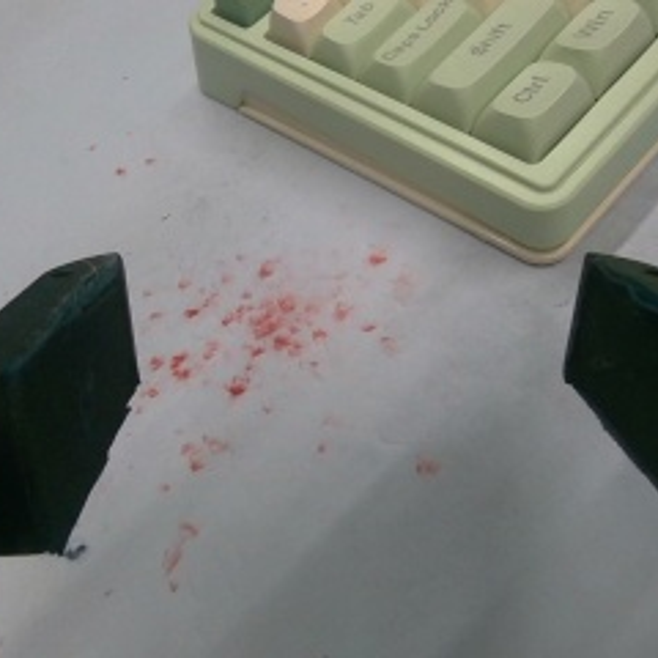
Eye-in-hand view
Tell me how far into the scene the Ctrl key at [535, 108] sits, measured from the camera.
1. 13.0 centimetres
2. 24.4 centimetres
Answer: 1
For this image, determine the depth of the keyboard.
1. 19.5 centimetres
2. 13.4 centimetres
3. 9.2 centimetres
4. 6.4 centimetres
Answer: 2
Grasp planning: width of the Ctrl key at [535, 108]?
1. 2.2 centimetres
2. 4.5 centimetres
Answer: 1
